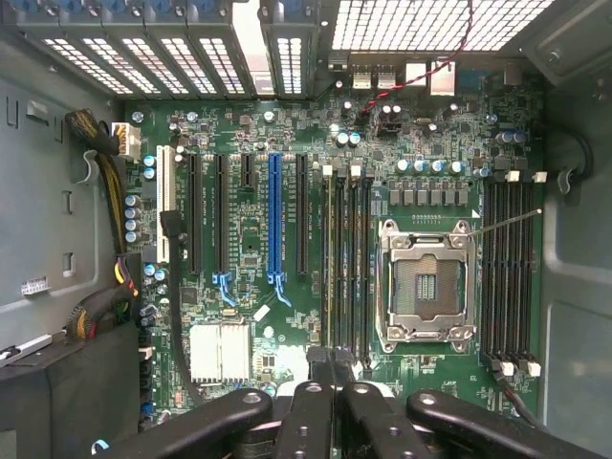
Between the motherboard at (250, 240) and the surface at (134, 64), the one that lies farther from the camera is the motherboard at (250, 240).
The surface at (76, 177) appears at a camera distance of 242 mm.
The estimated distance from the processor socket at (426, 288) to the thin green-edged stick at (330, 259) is 78 mm.
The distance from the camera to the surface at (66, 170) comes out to 232 mm.
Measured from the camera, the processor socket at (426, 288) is 294 mm away.
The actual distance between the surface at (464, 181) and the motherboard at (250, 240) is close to 173 mm.
